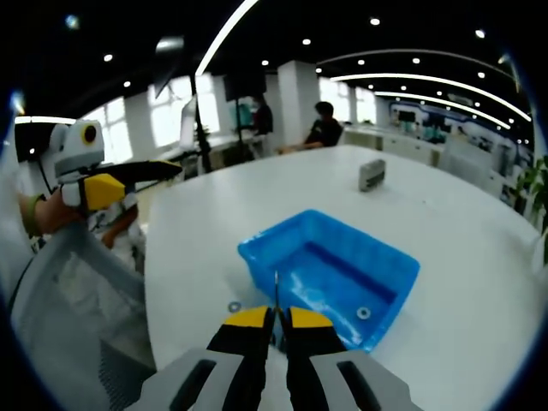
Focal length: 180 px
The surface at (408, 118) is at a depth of 11.4ft.
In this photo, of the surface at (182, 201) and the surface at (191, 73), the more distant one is the surface at (191, 73).
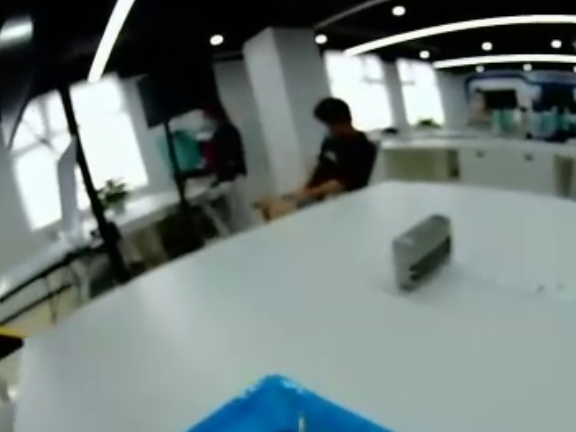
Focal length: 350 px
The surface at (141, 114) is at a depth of 13.2ft.
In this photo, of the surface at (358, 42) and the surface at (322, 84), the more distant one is the surface at (358, 42).
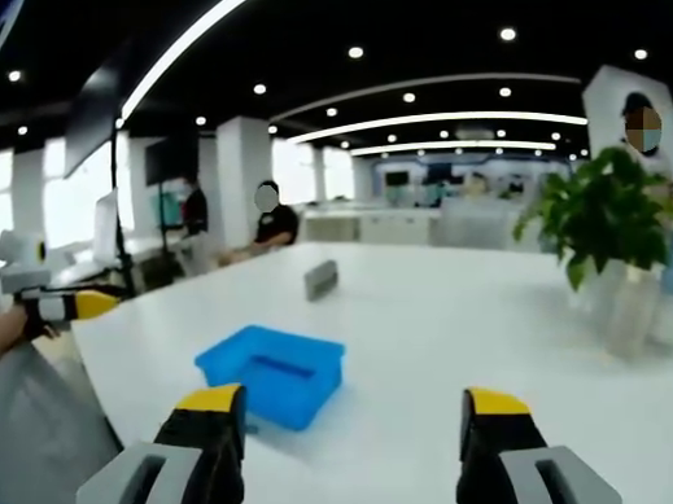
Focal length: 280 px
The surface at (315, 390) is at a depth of 0.9ft.
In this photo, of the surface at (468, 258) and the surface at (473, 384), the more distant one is the surface at (468, 258).
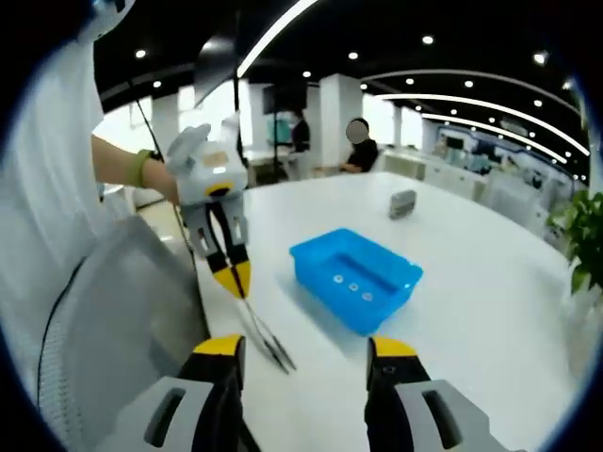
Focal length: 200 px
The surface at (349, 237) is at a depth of 1.1ft.
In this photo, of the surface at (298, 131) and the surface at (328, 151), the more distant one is the surface at (328, 151).
